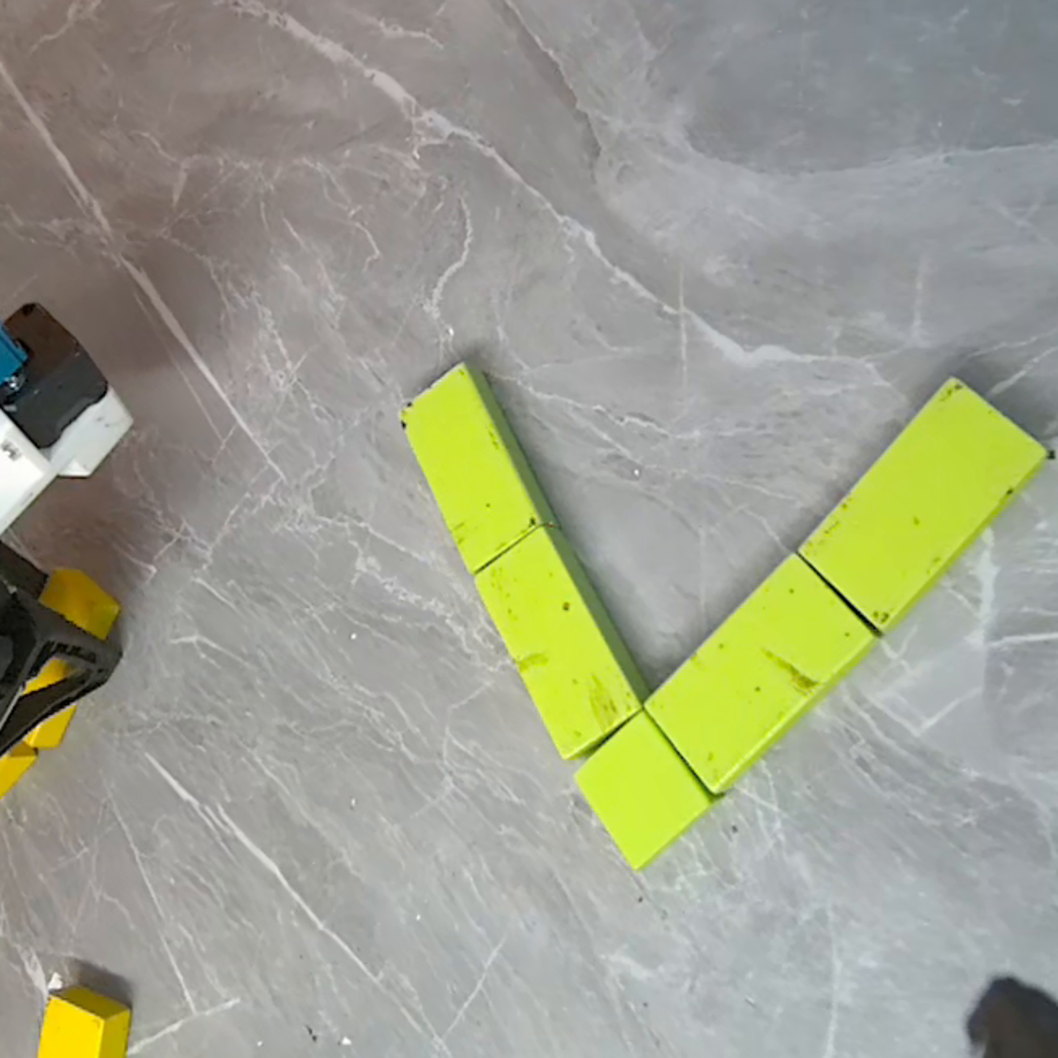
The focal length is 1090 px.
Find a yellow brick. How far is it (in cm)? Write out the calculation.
Pixel: (476, 469)
Edges: (429, 387), (512, 543)
Span in the image = √((512 − 429)² + (543 − 387)²) = 177 px
Real span ≈ 5.8 cm
Depth = focal length × real span / span in the image = 1090 × 5.8 / 177 = 35.7 cm
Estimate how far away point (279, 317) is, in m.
0.434
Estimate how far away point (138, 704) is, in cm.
43.3
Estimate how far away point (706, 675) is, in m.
0.308
